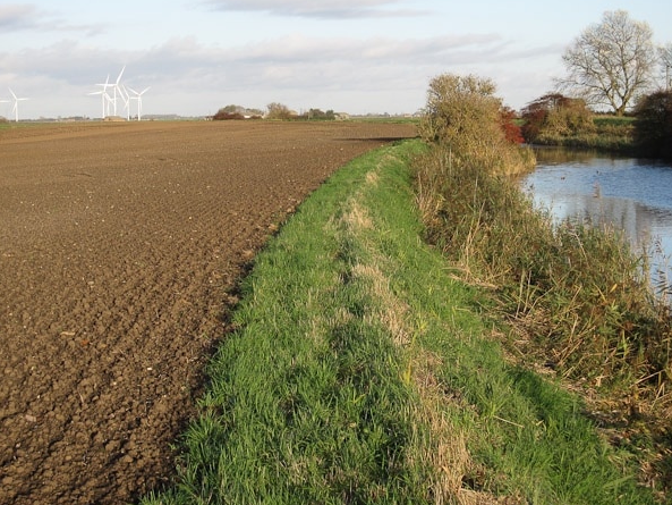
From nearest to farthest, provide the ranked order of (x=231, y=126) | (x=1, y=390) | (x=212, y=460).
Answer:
(x=212, y=460) < (x=1, y=390) < (x=231, y=126)

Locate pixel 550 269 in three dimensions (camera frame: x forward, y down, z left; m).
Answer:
(9.77, 0.23, -2.86)

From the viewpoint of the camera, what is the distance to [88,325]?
6.74 meters

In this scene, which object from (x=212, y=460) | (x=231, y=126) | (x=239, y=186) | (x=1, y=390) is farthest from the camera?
(x=231, y=126)

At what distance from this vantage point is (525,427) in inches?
209

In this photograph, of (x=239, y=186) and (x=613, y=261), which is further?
(x=239, y=186)

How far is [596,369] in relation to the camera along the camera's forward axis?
7.48 meters

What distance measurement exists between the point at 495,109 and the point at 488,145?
256 cm

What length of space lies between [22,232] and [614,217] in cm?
1363

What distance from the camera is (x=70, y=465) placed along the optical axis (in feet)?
14.0

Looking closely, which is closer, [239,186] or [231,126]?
[239,186]

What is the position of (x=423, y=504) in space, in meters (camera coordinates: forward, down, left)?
(3.84, 1.32, -0.46)

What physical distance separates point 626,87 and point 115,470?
6500 centimetres

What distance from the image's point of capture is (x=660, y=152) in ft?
133

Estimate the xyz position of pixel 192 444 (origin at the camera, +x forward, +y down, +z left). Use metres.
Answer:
(4.40, 1.15, 0.86)

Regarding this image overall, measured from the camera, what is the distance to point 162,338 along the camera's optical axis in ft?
20.9

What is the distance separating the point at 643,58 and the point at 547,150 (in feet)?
68.8

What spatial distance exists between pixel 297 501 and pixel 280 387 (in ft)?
4.64

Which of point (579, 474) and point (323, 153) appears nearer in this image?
point (579, 474)

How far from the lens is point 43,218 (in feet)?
44.2

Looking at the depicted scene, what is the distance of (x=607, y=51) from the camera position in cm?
6165

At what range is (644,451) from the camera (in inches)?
226

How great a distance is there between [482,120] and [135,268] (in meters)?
24.1
